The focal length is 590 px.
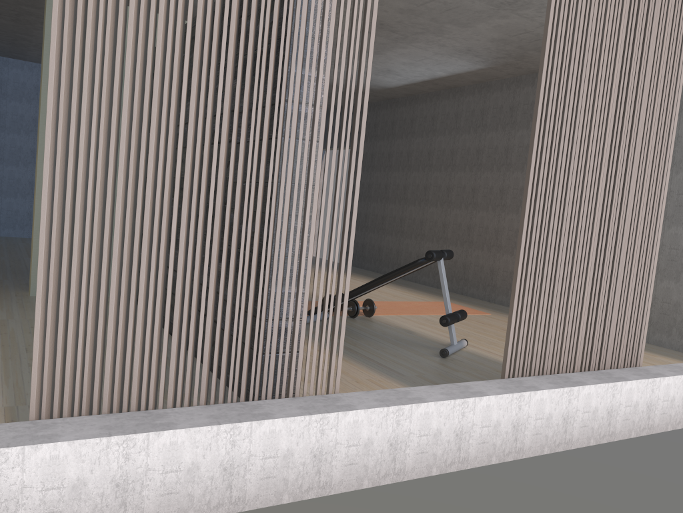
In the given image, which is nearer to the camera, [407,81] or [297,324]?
[297,324]

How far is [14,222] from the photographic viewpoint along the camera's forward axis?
944cm

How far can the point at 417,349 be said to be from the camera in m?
4.41

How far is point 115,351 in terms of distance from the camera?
1.94 m

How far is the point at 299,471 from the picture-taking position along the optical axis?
208 cm

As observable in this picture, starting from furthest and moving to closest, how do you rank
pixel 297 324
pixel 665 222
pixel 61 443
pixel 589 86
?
pixel 665 222 > pixel 589 86 > pixel 297 324 > pixel 61 443

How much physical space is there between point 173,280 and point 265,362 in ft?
6.88

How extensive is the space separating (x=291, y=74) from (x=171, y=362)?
42.8 inches

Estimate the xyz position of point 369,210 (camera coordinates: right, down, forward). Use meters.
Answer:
(0.46, -0.77, 9.81)

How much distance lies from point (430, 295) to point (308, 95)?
5066mm

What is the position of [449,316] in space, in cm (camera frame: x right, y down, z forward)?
(77, 43, 424)

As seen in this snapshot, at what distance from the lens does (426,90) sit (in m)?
8.47

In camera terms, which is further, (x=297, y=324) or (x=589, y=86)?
(x=589, y=86)

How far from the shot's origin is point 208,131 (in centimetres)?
197

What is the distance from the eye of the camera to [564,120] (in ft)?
9.32

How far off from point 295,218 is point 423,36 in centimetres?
390

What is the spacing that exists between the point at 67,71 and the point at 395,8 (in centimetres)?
401

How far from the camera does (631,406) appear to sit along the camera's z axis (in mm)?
3051

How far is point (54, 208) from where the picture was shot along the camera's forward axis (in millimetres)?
1773

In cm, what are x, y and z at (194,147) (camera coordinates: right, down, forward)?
(-50, -36, 199)

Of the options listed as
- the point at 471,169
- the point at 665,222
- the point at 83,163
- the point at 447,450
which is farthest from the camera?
the point at 471,169

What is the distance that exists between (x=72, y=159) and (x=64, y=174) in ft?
0.19

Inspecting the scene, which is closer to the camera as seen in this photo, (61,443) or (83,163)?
(61,443)
